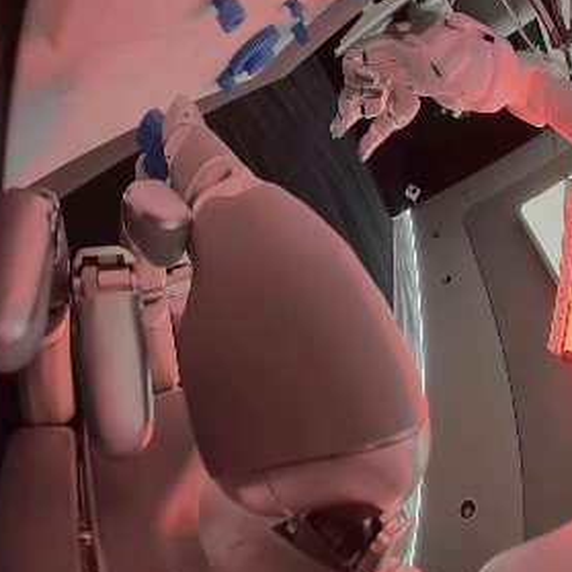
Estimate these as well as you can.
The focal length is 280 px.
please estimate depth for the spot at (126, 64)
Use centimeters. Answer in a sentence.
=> From where the picture was taken, the spot at (126, 64) is about 10.5 centimeters away.
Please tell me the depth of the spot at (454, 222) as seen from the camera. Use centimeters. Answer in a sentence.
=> The spot at (454, 222) appears at a camera distance of 236.6 centimeters.
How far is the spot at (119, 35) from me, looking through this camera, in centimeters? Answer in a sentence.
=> The spot at (119, 35) lies at roughly 6.6 centimeters from the camera.
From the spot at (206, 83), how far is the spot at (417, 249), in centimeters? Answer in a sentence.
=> Measured in 3D, the distance from the spot at (206, 83) to the spot at (417, 249) is 258.3 centimeters.
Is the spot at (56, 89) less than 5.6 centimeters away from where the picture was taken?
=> No.
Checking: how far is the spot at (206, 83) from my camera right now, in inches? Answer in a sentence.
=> Relative to the camera, the spot at (206, 83) sits at a depth of 9.5 inches.
